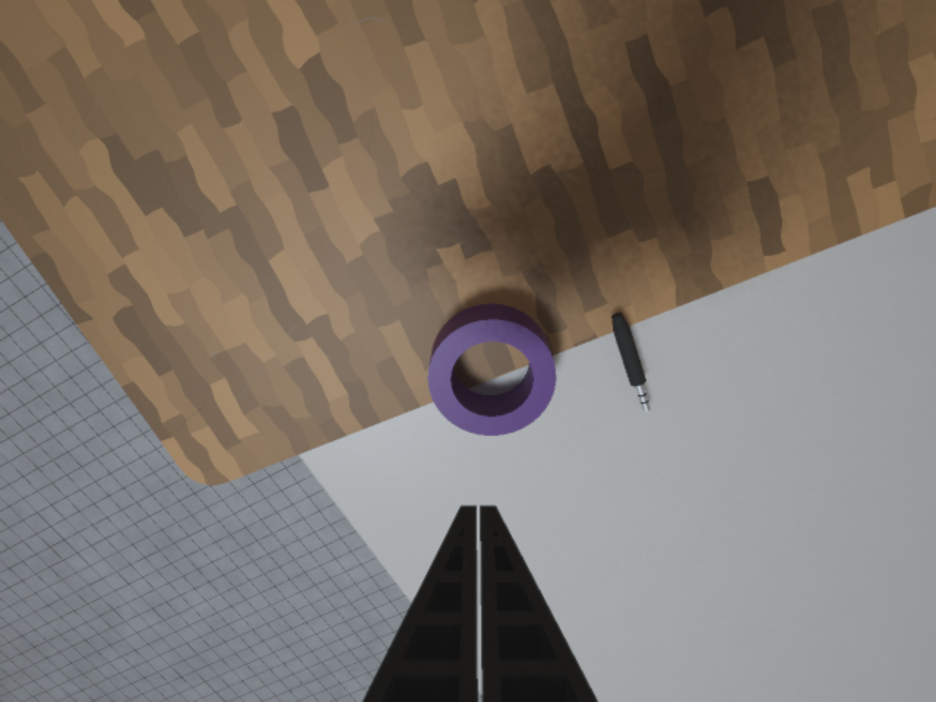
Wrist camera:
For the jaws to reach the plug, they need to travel 62 millimetres to the right, 4 millimetres up and 93 millimetres forward.
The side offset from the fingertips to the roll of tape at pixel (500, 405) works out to 10 millimetres to the right.
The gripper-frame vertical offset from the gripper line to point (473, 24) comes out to 123 millimetres up.
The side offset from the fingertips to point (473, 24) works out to 2 millimetres to the left.
